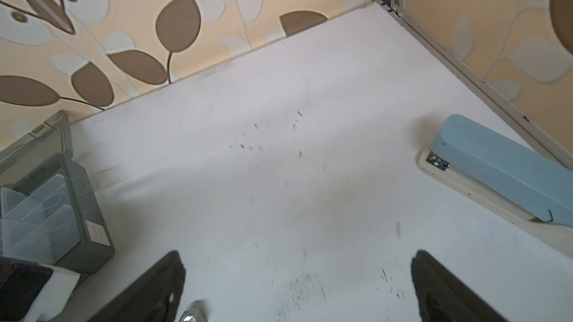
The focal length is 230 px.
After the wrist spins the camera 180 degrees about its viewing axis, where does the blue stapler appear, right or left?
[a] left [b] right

a

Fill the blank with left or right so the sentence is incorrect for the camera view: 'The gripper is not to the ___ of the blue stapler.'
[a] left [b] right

a

